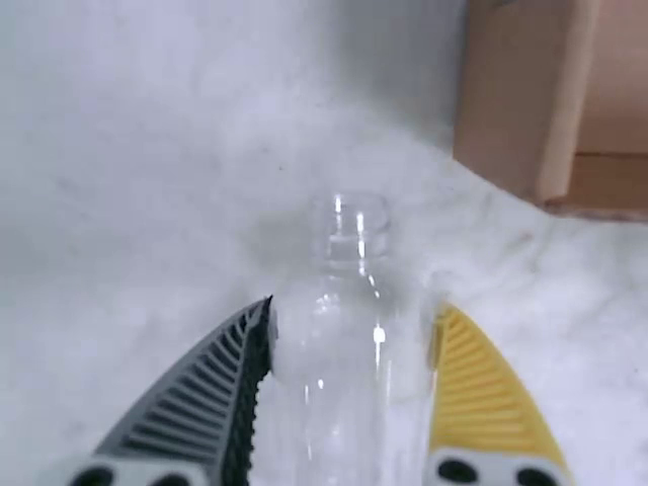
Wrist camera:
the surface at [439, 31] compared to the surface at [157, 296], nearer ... the surface at [439, 31]
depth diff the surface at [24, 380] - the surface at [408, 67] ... 28 millimeters
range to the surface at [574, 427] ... 150 millimeters
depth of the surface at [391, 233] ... 131 millimeters
